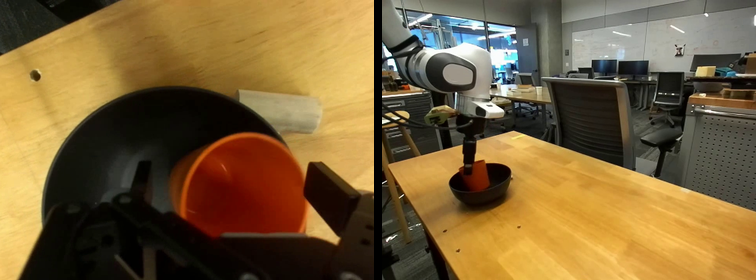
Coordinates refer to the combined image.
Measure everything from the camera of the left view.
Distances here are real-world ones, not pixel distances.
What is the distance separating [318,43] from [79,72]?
0.20m

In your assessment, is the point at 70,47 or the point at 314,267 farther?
the point at 70,47

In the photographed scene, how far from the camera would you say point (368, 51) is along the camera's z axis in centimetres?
23.9

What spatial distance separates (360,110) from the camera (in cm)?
24.6

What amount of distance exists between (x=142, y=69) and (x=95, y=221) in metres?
0.16

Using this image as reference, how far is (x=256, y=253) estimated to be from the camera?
0.291 ft

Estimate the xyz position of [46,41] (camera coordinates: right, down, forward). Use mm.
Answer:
(-116, -81, 232)

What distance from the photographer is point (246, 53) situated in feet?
0.78

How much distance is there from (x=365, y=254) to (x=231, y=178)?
160mm

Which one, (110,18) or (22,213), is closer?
(110,18)

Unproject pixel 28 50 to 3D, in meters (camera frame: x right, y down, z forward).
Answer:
(-0.131, -0.074, 0.233)

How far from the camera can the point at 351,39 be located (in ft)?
0.78

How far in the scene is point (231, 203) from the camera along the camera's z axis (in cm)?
23.4

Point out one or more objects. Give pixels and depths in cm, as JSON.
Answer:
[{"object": "cup", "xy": [246, 182], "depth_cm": 22.4}]

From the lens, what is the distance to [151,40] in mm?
234

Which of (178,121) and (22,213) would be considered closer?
(178,121)

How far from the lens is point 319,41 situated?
0.24 metres

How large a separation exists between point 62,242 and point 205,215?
0.546 ft
